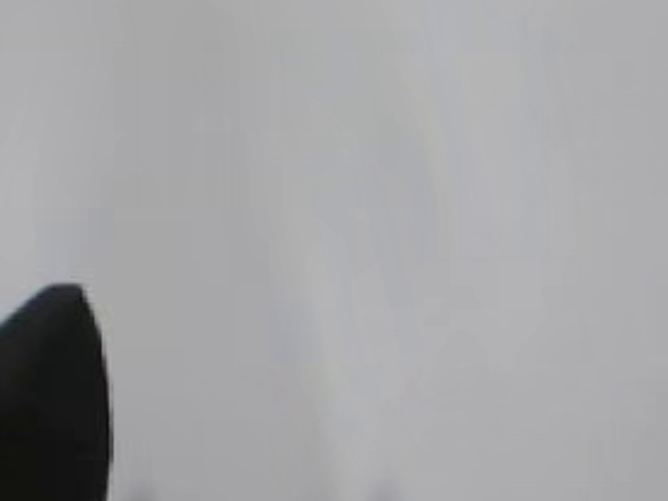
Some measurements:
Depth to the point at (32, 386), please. 10.3 cm
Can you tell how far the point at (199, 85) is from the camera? 43.6 cm
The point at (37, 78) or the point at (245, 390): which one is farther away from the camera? The point at (37, 78)
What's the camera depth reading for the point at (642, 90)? 43.3 cm
